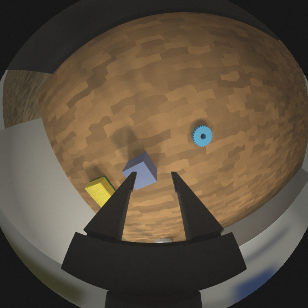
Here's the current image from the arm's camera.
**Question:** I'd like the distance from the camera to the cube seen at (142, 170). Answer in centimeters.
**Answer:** It's 19.1cm away.

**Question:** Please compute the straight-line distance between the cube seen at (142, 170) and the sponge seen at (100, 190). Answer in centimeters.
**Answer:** I get 14.2cm.

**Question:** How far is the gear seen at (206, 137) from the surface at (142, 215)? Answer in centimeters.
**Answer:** The distance is about 30.8cm.

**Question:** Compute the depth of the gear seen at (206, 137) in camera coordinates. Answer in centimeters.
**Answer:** 20.2cm or so.

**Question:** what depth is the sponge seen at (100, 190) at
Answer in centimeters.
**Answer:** Roughly 23.8cm.

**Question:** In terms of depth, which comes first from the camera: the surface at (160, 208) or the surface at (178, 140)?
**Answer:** It looks like the surface at (178, 140) is nearer.

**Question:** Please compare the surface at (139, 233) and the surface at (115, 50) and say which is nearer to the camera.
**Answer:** The surface at (115, 50) is the nearer one.

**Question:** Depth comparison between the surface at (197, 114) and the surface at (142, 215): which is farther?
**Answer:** The surface at (142, 215), by depth.

